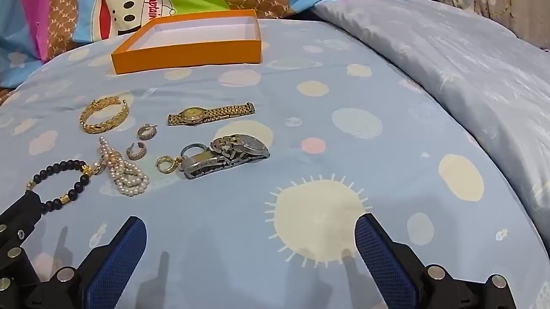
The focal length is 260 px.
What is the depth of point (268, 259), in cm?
13.5
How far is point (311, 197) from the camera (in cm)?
16.5
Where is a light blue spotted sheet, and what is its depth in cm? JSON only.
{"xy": [250, 301], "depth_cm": 11.7}
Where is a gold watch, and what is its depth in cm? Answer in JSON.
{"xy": [192, 116], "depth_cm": 22.9}
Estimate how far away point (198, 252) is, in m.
0.138
